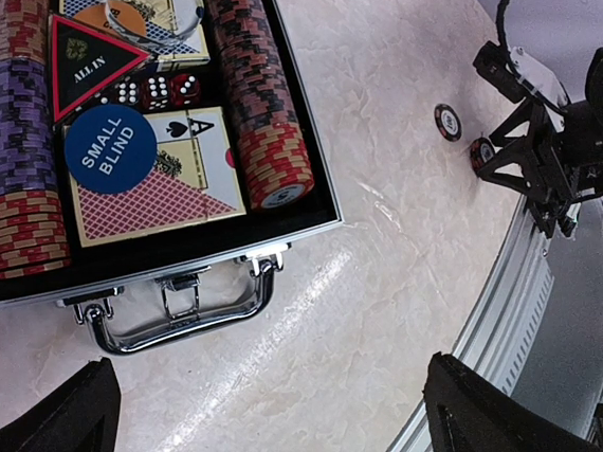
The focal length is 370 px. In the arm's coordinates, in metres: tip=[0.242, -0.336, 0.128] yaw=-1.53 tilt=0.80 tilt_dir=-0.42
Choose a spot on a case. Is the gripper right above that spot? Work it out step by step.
Case: pixel (256, 239)
Going straight down, the gripper lands at: (185, 337)
Error right in the picture ≈ 0.034 m
Error up in the picture ≈ 0.054 m
Picture right, in the arm's axes = (cos(yaw), sin(yaw)) = (cos(-1.53), sin(-1.53)) = (0.041, -0.999)
Picture up, in the arm's axes = (-sin(yaw), cos(yaw)) = (0.999, 0.041)
Move = error right * picture right + error up * picture up = 0.034 * (0.041, -0.999) + 0.054 * (0.999, 0.041) = (0.055, -0.032) m
New position = tip + move = (0.242, -0.336) + (0.055, -0.032) = (0.297, -0.368) m
Distance to move = sqrt(0.055^2 + (-0.032)^2) = 0.064 m
Lined up (within 0.02 m)? 0.064 >= 0.02, so no
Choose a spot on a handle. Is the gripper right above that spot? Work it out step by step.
Handle: pixel (193, 322)
Going straight down, the gripper lands at: (185, 337)
Error right in the picture ≈ 0.004 m
Error up in the picture ≈ 0.008 m
Picture right, in the arm's axes = (cos(yaw), sin(yaw)) = (cos(-1.53), sin(-1.53)) = (0.041, -0.999)
Picture up, in the arm's axes = (-sin(yaw), cos(yaw)) = (0.999, 0.041)
Move = error right * picture right + error up * picture up = 0.004 * (0.041, -0.999) + 0.008 * (0.999, 0.041) = (0.008, -0.004) m
New position = tip + move = (0.242, -0.336) + (0.008, -0.004) = (0.250, -0.340) m
Distance to move = sqrt(0.008^2 + (-0.004)^2) = 0.009 m
Lined up (within 0.02 m)? 0.009 < 0.02, so yes
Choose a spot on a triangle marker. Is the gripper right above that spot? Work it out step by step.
Triangle marker: pixel (89, 59)
Going straight down, the gripper lands at: (185, 337)
Error right in the picture ≈ -0.063 m
Error up in the picture ≈ 0.140 m
Picture right, in the arm's axes = (cos(yaw), sin(yaw)) = (cos(-1.53), sin(-1.53)) = (0.041, -0.999)
Picture up, in the arm's axes = (-sin(yaw), cos(yaw)) = (0.999, 0.041)
Move = error right * picture right + error up * picture up = -0.063 * (0.041, -0.999) + 0.140 * (0.999, 0.041) = (0.137, 0.069) m
New position = tip + move = (0.242, -0.336) + (0.137, 0.069) = (0.379, -0.267) m
Distance to move = sqrt(0.137^2 + 0.069^2) = 0.153 m
Lined up (within 0.02 m)? 0.153 >= 0.02, so no
